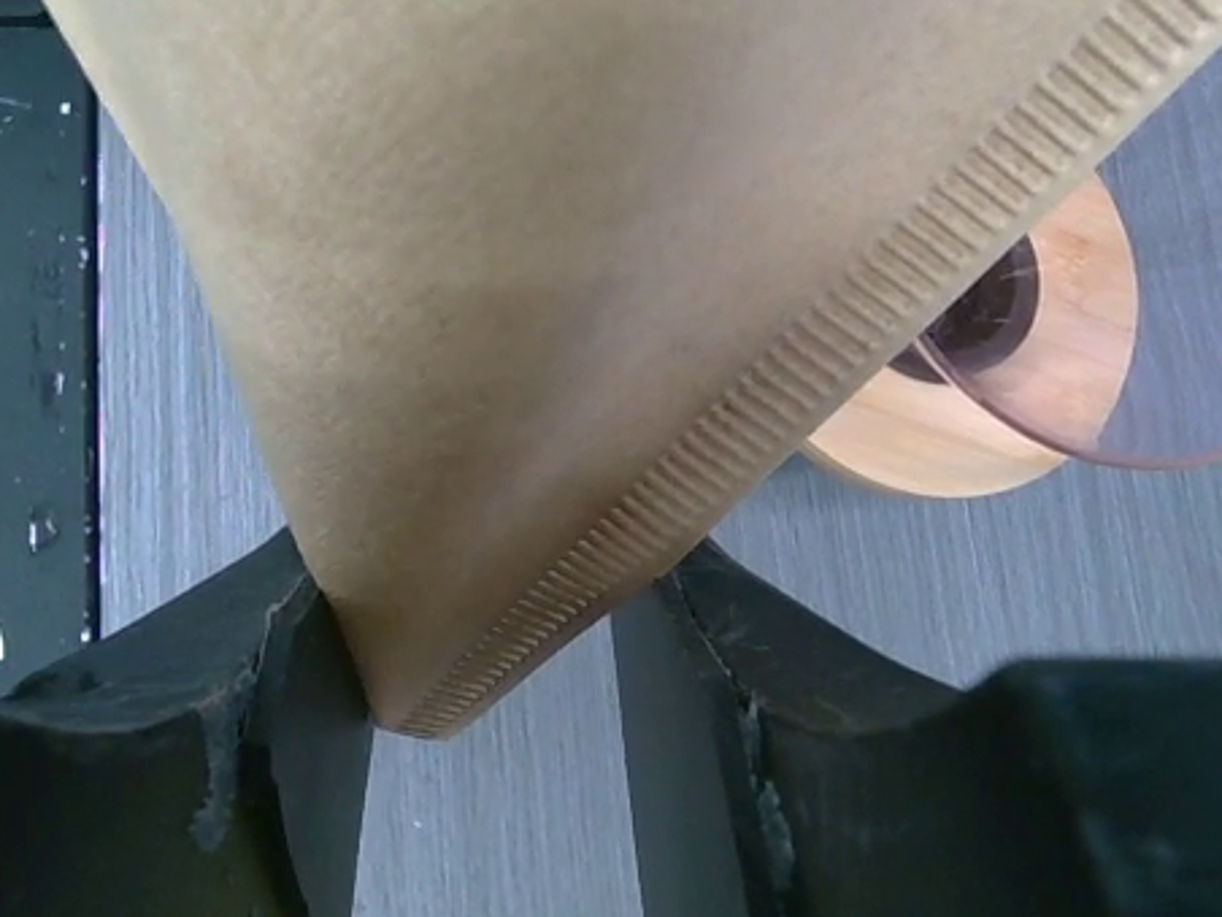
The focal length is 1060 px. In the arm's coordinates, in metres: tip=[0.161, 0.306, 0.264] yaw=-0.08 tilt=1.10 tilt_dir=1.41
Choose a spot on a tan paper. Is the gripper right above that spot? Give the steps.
Tan paper: at (571, 139)
Going straight down, the gripper lands at: (498, 494)
Offset right in the image ≈ -0.005 m (measured parallel to the ground, though from here the point appears right of the landing spot)
Offset up in the image ≈ 0.018 m
Image right, in the arm's axes = (cos(yaw), sin(yaw)) = (cos(-0.08), sin(-0.08)) = (0.997, -0.080)
Image up, in the arm's axes = (-sin(yaw), cos(yaw)) = (0.080, 0.997)
Move = offset right * image right + offset up * image up = -0.005 * (0.997, -0.080) + 0.018 * (0.080, 0.997) = (-0.004, 0.018) m
New position = tip + move = (0.161, 0.306) + (-0.004, 0.018) = (0.157, 0.324) m
Length of the move = sqrt((-0.004)^2 + 0.018^2) = 0.018 m
Lined up (within 0.02 m)? 0.018 < 0.02, so yes
